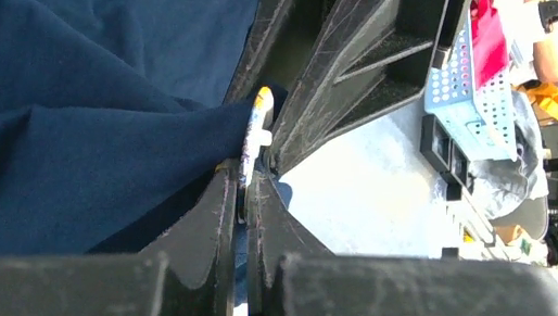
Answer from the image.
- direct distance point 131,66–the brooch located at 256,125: 23.2 cm
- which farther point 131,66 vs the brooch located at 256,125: Point 131,66
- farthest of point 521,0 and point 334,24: Point 521,0
